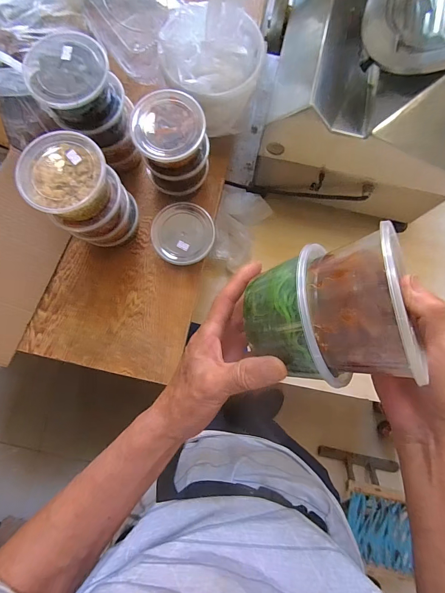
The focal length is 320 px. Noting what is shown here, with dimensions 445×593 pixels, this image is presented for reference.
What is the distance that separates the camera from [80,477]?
0.937 feet

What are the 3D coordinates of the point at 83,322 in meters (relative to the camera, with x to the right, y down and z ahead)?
(-0.267, 0.050, 0.609)

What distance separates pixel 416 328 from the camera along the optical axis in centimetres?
24.8

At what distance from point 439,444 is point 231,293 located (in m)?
0.211

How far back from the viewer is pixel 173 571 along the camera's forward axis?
23.8cm

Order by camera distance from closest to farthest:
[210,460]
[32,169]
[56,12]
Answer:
1. [210,460]
2. [32,169]
3. [56,12]

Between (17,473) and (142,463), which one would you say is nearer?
(142,463)

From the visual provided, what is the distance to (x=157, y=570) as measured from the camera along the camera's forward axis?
0.238 m

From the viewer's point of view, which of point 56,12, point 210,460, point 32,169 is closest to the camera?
point 210,460

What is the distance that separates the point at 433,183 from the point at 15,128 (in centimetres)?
77.9

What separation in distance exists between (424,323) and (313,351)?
10.0 cm

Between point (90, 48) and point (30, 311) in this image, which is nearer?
point (90, 48)

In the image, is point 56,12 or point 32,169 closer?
point 32,169

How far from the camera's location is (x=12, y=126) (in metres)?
0.531

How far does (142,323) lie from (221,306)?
0.367 m

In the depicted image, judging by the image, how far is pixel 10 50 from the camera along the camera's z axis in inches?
19.67

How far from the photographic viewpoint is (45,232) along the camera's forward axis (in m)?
0.615

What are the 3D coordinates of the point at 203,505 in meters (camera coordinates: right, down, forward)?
(-0.018, 0.198, 0.300)

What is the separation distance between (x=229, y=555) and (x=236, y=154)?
0.826m

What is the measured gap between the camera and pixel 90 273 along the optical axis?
61.9cm

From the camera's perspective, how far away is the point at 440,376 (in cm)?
24.2

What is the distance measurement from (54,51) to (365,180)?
600 millimetres

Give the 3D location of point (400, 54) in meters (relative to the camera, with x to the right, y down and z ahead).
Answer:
(0.283, -0.384, 0.504)
